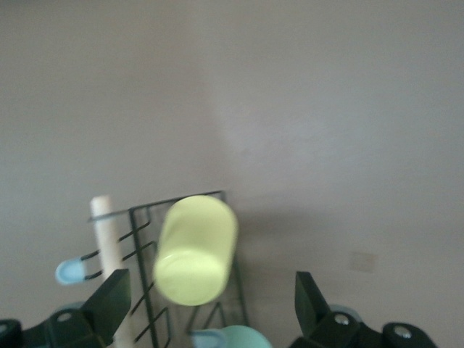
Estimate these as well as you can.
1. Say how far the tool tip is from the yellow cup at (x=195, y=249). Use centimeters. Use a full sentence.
Measured from the fingertips, the yellow cup at (x=195, y=249) is 3.1 centimeters away.
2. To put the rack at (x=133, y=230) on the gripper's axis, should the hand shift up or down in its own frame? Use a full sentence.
In the gripper's own frame, pointing straight at the rack at (x=133, y=230) requires the gripper to move down.
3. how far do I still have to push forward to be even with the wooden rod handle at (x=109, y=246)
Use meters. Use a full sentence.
Along the gripper's pointing direction, the wooden rod handle at (x=109, y=246) lies ahead of the fingertips by 0.041 meters.
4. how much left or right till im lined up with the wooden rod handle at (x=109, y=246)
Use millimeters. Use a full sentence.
The horizontal offset in the image from the tool tip to the wooden rod handle at (x=109, y=246) is 79 millimeters to the left.
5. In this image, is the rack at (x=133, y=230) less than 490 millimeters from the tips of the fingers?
yes
